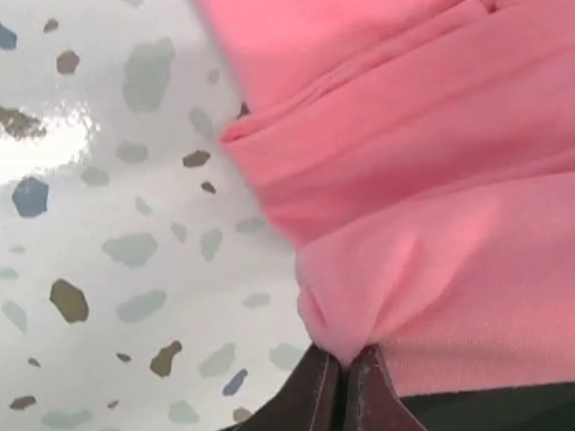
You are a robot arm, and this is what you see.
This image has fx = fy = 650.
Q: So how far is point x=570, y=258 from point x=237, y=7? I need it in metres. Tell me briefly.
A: roughly 0.148 metres
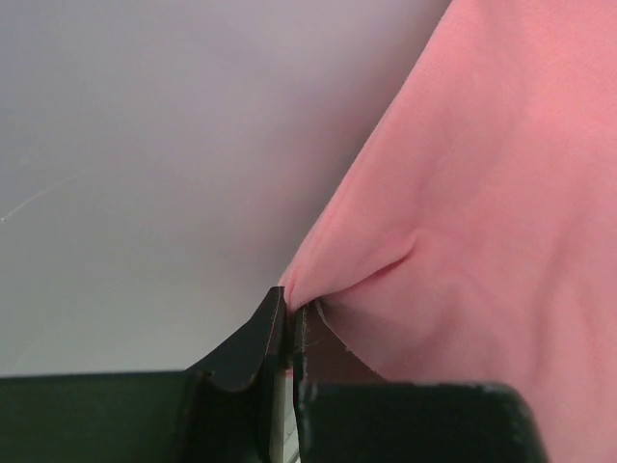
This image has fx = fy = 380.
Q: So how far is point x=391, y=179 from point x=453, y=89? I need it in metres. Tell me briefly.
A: roughly 0.040 metres
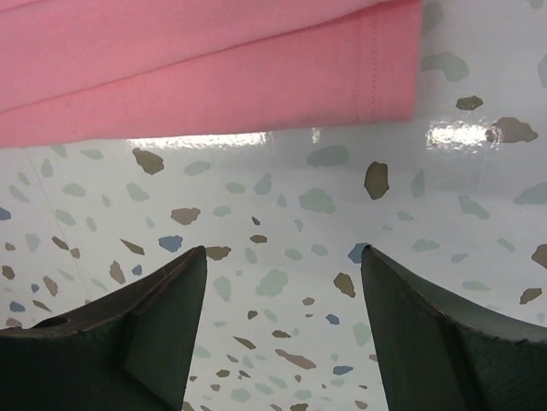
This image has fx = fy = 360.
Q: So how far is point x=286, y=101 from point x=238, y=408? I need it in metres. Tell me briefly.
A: roughly 0.268 metres
